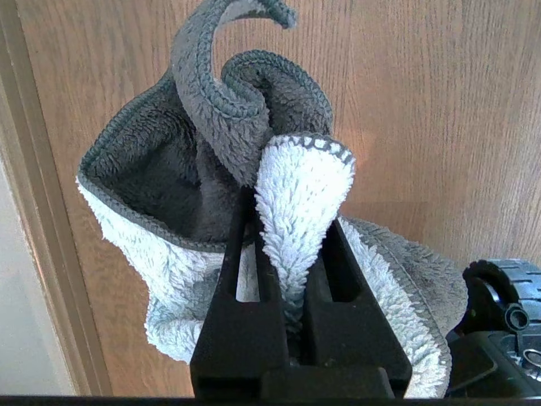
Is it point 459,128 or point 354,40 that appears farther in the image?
point 459,128

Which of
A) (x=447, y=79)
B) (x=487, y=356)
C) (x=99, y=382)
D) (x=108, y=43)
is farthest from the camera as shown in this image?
(x=99, y=382)

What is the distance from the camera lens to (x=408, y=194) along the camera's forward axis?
0.516 metres

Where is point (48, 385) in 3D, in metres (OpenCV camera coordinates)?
(-0.301, 0.247, 0.473)

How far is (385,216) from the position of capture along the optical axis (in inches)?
20.78

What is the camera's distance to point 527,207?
53.2 cm

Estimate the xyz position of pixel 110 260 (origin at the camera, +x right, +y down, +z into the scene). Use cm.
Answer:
(-23.8, 8.5, 52.9)

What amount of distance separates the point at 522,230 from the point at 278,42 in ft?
1.428

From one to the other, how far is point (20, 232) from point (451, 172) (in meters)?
0.550

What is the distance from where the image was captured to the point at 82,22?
0.402 m

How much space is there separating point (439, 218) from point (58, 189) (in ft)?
1.720

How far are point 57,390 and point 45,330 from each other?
0.327 feet

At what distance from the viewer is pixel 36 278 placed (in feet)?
1.465

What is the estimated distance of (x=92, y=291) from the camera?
54.9 centimetres

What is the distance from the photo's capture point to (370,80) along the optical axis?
451 millimetres

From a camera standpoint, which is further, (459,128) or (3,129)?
(459,128)

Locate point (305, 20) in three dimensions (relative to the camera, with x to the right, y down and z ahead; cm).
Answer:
(3.8, -20.6, 42.0)

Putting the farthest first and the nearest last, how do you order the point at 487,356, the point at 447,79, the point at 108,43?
the point at 447,79 → the point at 108,43 → the point at 487,356

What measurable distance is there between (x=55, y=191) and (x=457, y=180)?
535mm

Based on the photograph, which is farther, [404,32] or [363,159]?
[363,159]

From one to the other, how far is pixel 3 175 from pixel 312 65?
1.220 feet

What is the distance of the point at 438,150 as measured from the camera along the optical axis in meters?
0.493

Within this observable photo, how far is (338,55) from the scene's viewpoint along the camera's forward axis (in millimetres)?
438
